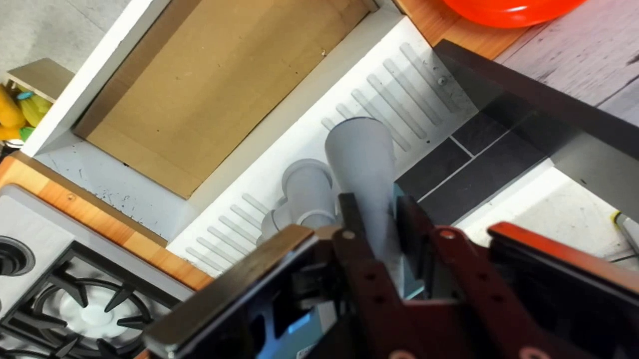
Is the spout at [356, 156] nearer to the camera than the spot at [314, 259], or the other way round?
the spot at [314, 259]
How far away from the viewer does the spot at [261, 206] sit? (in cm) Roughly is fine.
38 centimeters
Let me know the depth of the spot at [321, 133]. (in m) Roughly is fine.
0.34 meters
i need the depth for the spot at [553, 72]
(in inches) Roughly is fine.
10 inches
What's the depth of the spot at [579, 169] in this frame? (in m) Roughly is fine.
0.21 meters
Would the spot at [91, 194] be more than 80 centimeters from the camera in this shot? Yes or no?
no
